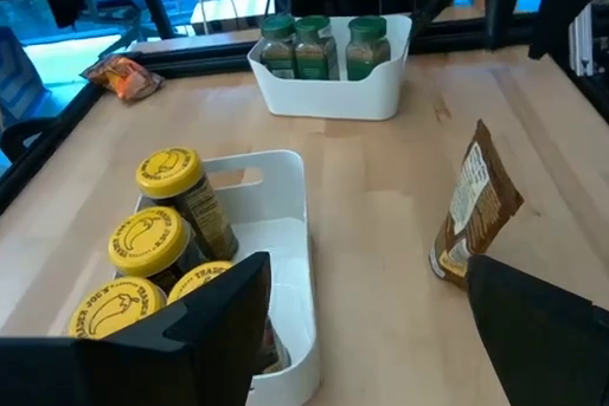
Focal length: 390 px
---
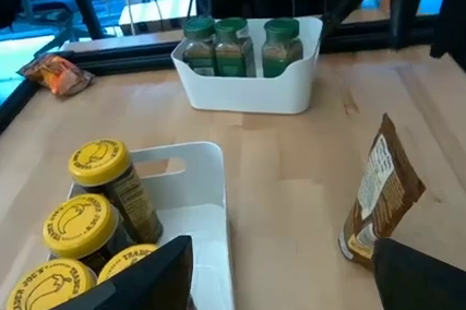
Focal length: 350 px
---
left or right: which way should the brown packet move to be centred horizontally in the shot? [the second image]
Left.
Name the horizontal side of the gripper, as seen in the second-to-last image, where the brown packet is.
Right.
